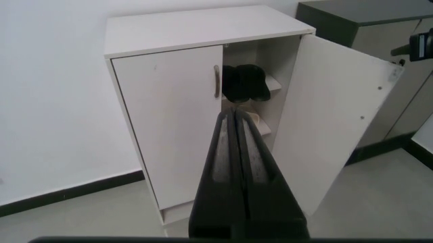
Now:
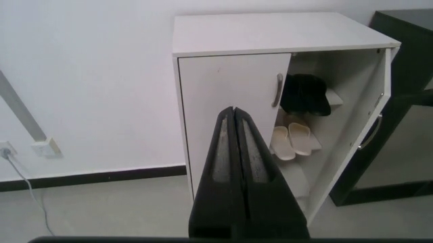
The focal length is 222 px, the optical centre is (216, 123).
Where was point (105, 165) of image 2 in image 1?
[58, 183]
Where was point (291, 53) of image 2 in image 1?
[222, 45]
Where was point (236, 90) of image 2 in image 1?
[177, 86]
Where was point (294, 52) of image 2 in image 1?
[226, 43]
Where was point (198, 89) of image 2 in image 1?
[138, 88]
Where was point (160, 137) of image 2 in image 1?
[114, 144]
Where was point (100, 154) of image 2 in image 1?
[49, 173]
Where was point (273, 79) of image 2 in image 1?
[211, 72]
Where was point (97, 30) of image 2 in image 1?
[20, 38]
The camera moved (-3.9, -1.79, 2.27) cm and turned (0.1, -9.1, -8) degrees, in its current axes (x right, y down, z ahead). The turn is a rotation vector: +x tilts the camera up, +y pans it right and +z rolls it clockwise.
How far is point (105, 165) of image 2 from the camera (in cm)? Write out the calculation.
In image 1: (58, 183)
Lens distortion: small
Corrected for the turn = (58, 183) rotated by (-0.1, 9.1, 8) degrees = (100, 160)
Shift in x = 100 - 105 = -5 px, too small to triangulate
Depth ≈ 97.6 cm
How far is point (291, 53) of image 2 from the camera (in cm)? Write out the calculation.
In image 1: (222, 45)
Lens distortion: small
Corrected for the turn = (222, 45) rotated by (-0.1, 9.1, 8) degrees = (269, 48)
Shift in x = 269 - 291 = -22 px
Pixels from centre = 269 - 216 = 53 px
Depth = (focal length × move right - pixels from centre × move ahead) / shift = (222 × (-3.9) - 53 × 2.27) / (-22) = (-865.8 - 120.31) / (-22) = -986.11 / (-22) = 44.8 cm
